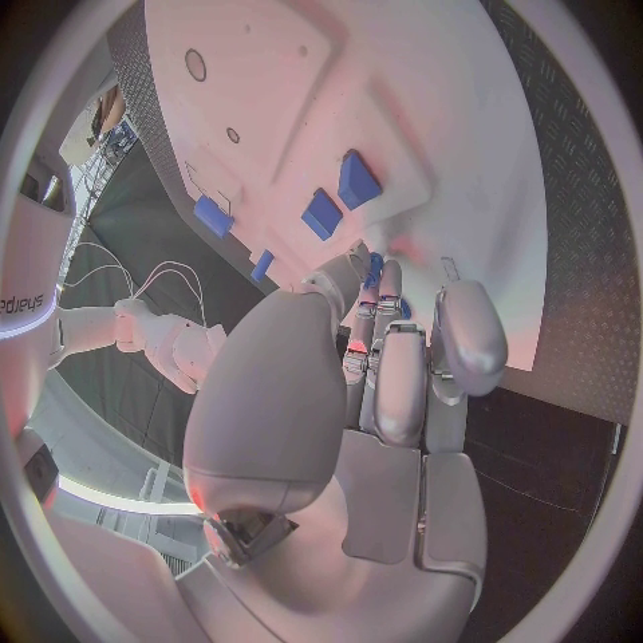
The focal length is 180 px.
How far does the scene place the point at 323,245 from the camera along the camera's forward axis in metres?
0.169

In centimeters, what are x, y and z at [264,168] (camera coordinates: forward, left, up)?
(11.3, 4.5, 9.3)

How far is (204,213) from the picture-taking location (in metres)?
0.216

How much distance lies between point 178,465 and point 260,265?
1.525 meters

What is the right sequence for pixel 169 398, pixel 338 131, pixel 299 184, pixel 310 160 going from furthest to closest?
pixel 169 398
pixel 299 184
pixel 310 160
pixel 338 131

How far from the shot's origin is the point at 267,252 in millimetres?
232

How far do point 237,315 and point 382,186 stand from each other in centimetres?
116.7

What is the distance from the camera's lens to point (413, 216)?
91 mm

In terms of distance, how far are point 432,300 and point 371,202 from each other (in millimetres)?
88

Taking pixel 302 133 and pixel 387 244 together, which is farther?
pixel 387 244

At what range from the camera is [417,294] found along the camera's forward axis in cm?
14.6

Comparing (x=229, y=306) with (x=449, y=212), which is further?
(x=229, y=306)

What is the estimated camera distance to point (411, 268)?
12.7cm

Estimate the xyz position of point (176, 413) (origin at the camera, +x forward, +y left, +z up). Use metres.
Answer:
(0.940, 1.030, -0.507)

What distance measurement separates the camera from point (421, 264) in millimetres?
117

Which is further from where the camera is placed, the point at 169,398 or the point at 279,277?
the point at 169,398

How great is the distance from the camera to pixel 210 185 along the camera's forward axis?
0.152m

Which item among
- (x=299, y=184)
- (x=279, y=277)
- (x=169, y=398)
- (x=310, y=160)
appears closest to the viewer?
(x=310, y=160)

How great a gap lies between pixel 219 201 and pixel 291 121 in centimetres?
15.4

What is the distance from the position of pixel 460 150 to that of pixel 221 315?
3.987ft

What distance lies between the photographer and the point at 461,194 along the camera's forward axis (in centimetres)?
6.3

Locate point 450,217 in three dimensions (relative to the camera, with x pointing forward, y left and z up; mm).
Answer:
(76, -66, 44)
